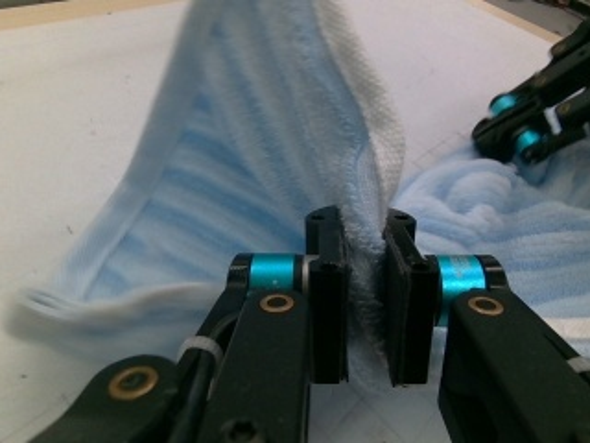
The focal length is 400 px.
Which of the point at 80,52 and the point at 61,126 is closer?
the point at 61,126

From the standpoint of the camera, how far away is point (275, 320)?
66mm

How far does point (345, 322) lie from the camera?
0.08 m

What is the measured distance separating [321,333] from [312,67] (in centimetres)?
7.4

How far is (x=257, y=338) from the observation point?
6.2cm

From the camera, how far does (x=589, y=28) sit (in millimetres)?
209

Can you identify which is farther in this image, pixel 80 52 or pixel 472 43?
pixel 472 43

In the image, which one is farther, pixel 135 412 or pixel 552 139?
pixel 552 139

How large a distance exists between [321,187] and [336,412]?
85 millimetres

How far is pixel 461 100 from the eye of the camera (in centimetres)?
31.8

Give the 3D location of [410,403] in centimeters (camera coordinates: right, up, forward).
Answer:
(4.5, -7.1, 15.3)

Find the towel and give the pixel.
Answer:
[259,139]

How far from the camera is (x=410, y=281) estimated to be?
0.08 metres

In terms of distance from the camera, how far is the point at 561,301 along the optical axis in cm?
17.8

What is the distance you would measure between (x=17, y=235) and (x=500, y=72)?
39.5 centimetres

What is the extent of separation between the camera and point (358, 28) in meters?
0.38

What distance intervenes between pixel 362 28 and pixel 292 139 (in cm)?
30.0

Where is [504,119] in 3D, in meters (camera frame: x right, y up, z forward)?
(0.123, 0.060, 0.227)
